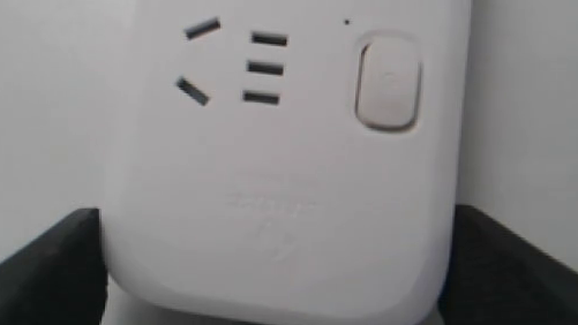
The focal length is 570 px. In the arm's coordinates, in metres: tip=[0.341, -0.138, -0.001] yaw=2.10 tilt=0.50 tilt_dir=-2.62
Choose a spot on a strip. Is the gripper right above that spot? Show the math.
Strip: pixel (284, 157)
Where the gripper would land: (276, 270)
Error right in the image: about 0.001 m
Error up in the image: about 0.023 m
Image right, in the arm's axes = (cos(yaw), sin(yaw)) = (cos(2.10), sin(2.10)) = (-0.505, 0.863)
Image up, in the arm's axes = (-sin(yaw), cos(yaw)) = (-0.863, -0.505)
Move = error right * image right + error up * image up = 0.001 * (-0.505, 0.863) + 0.023 * (-0.863, -0.505) = (-0.020, -0.011) m
New position = tip + move = (0.341, -0.138) + (-0.020, -0.011) = (0.321, -0.149) m
Length of the move = sqrt((-0.020)^2 + (-0.011)^2) = 0.023 m
Lined up (within 0.02 m)? 0.023 >= 0.02, so no
